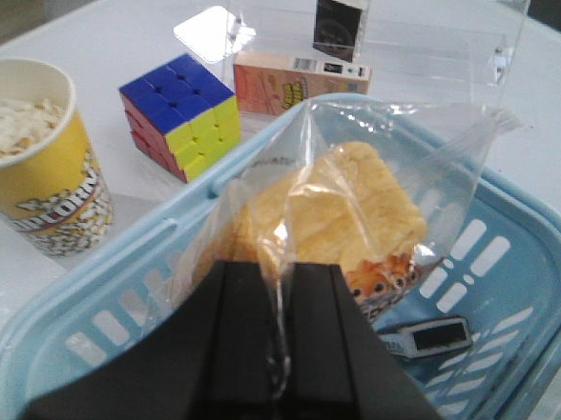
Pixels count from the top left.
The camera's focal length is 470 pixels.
Tell me: pixel (531, 299) or pixel (250, 327), which is nearer the camera?
=> Pixel (250, 327).
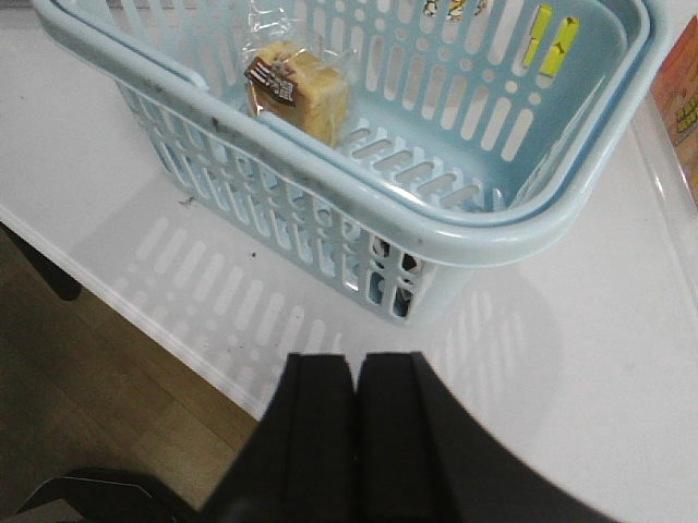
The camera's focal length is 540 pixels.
Tell me: pixel (445, 427) or pixel (382, 174), which is nearer the camera?
=> Pixel (445, 427).
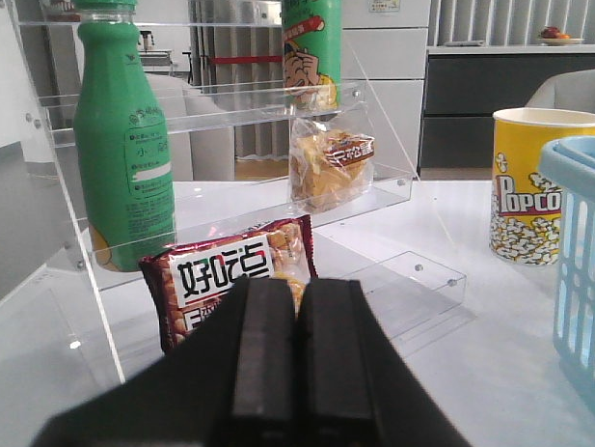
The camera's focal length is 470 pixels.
Tell me: pixel (109, 341) or pixel (537, 375), which is nearer the camera?
=> Pixel (109, 341).
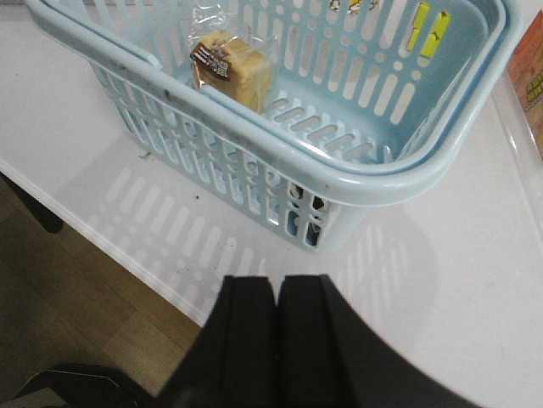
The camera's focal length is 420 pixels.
Tell me: pixel (23, 62) or pixel (457, 257), which is nearer the camera?
=> Pixel (457, 257).
